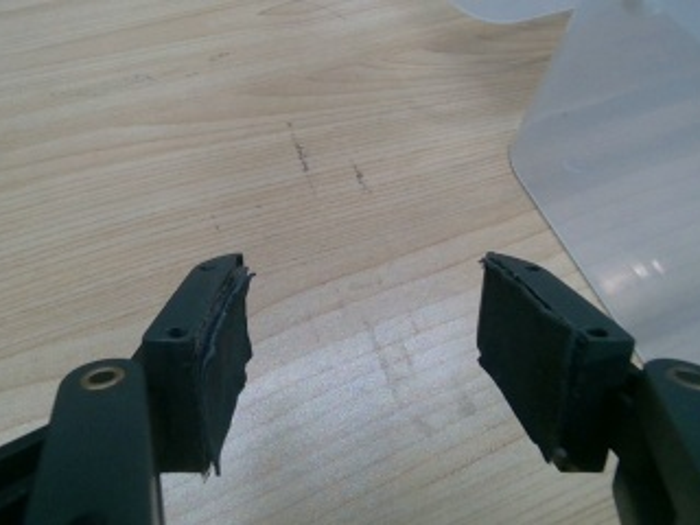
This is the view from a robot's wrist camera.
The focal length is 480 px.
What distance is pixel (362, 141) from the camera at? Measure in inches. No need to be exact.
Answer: 8
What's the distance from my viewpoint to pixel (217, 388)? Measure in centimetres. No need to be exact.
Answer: 8
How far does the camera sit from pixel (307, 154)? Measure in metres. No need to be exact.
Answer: 0.21
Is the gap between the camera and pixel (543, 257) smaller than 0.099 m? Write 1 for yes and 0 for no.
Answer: 0
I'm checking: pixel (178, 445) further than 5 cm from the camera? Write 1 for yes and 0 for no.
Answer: 1
